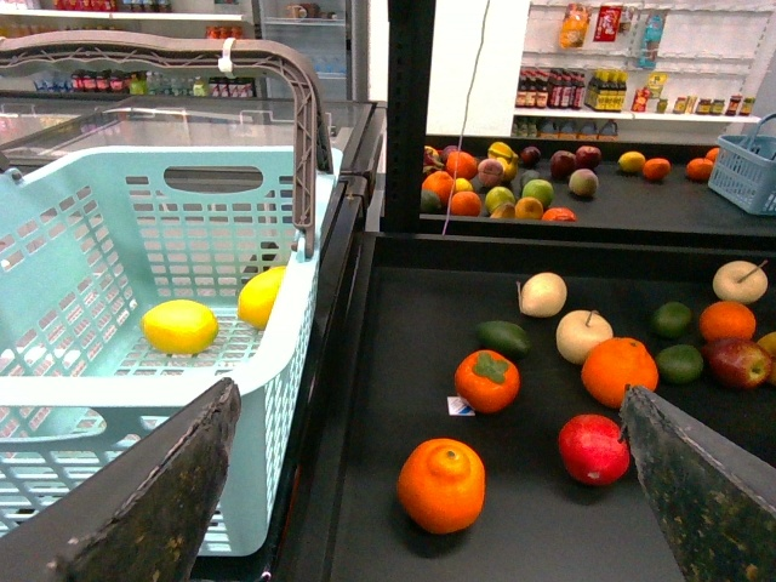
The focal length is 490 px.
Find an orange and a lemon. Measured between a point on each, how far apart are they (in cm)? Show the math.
Orange: pixel (440, 488), depth ≈ 48.3 cm
Lemon: pixel (182, 326), depth ≈ 48.3 cm
Offset in the image plane ≈ 30.5 cm
Depth offset = 48.3 - 48.3 = 0.0 cm
Total distance = √(offset in the image plane² + depth offset²) = √(30.5² + 0.0²) = 30.5 cm
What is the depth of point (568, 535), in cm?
51.1
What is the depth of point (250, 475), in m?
0.271
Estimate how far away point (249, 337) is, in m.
0.531
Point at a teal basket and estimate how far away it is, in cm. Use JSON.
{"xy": [106, 239], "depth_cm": 51.4}
